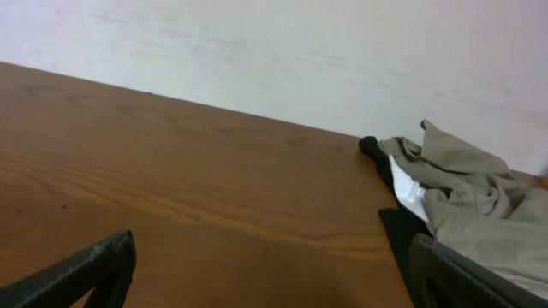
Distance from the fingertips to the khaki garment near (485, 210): 34.8 centimeters.
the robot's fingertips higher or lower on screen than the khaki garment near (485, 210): Lower.
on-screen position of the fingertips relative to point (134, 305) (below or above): Above.
